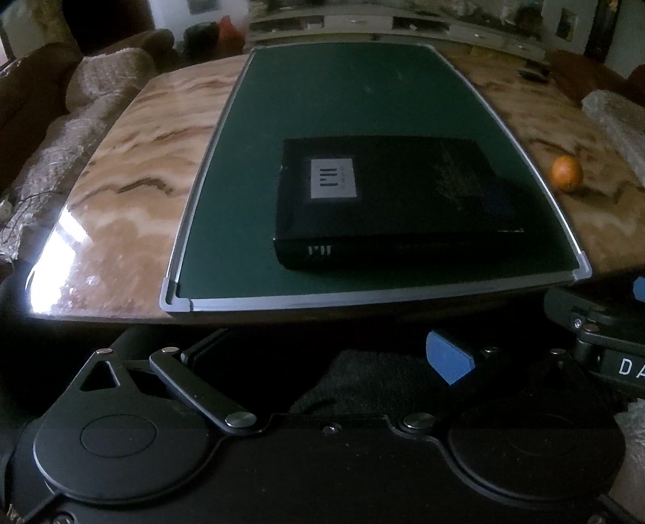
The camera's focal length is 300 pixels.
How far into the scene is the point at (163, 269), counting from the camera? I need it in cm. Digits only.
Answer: 34.6
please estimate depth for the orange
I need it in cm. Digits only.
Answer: 37.7
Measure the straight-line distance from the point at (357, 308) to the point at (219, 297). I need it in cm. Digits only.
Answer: 15.0
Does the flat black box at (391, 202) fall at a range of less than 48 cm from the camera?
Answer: yes
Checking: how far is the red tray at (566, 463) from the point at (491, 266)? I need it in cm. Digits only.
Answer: no red tray visible
